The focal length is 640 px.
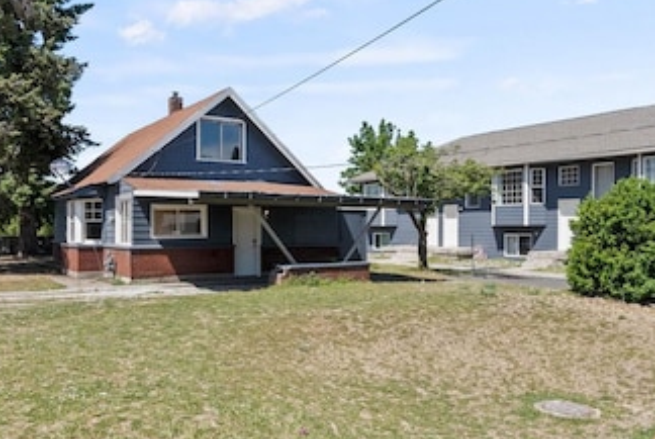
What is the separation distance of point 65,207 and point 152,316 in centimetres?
1386

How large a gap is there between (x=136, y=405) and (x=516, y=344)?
6.33m

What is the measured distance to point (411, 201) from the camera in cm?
1903

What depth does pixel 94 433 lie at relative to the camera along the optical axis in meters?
5.67

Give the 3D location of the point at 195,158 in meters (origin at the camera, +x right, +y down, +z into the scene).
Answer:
(-4.22, -1.92, 20.82)

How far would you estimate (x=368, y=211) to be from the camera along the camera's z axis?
22.6 m

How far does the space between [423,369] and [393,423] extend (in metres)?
2.43

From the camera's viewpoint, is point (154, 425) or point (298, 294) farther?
point (298, 294)

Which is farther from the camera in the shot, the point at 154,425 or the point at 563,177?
the point at 563,177

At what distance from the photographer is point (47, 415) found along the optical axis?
6.17 m

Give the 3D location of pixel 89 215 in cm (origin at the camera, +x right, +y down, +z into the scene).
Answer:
(-798, -11, 2200)

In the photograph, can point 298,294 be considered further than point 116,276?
No

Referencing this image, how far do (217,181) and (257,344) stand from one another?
12.1 meters

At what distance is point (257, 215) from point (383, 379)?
40.5 feet

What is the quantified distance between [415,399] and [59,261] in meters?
20.9

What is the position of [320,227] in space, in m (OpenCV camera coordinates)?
(-0.21, 0.30, 21.68)

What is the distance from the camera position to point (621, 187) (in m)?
14.5

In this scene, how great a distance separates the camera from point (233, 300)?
14530mm

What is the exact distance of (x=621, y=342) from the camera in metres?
10.4

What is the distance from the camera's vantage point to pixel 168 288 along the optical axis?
17436 mm

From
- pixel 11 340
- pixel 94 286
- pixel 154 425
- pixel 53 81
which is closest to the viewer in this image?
pixel 154 425

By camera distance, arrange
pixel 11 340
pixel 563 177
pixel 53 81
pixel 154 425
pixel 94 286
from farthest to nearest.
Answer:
pixel 563 177
pixel 53 81
pixel 94 286
pixel 11 340
pixel 154 425

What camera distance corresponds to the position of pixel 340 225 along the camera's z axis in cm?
2231
